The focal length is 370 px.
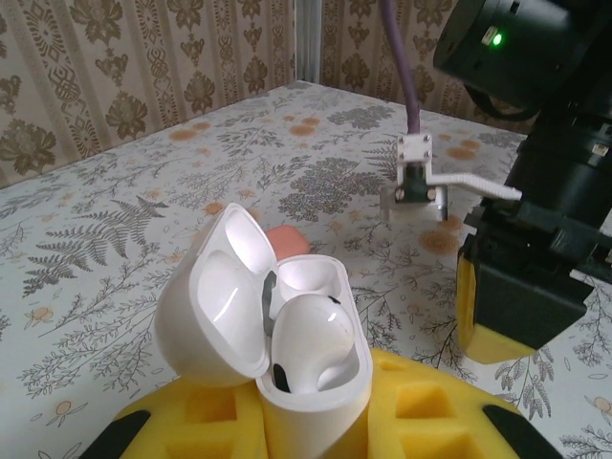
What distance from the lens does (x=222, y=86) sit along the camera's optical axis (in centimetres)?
68.9

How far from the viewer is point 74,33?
0.471 meters

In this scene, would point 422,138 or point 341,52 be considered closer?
point 422,138

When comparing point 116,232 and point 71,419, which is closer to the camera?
point 71,419

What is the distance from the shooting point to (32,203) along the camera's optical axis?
414 millimetres

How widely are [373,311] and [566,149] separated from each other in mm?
172

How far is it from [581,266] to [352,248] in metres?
0.200

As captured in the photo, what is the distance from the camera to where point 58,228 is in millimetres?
378

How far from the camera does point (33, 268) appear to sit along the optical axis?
33.2 cm

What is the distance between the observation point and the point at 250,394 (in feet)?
0.215

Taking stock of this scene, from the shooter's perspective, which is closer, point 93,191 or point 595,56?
point 595,56

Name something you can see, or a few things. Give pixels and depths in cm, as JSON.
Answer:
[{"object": "charging case", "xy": [316, 402], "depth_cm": 5.9}, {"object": "lid", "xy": [287, 239], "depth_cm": 33.9}]

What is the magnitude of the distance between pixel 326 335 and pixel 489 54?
0.187 metres

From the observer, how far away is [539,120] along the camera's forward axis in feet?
0.734

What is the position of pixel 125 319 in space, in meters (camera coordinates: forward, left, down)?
(0.288, 0.143, 0.070)

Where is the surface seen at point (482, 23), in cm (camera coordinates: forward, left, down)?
(18.1, -8.5, -10.1)

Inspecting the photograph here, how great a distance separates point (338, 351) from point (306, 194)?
0.378m

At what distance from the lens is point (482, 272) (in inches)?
8.08
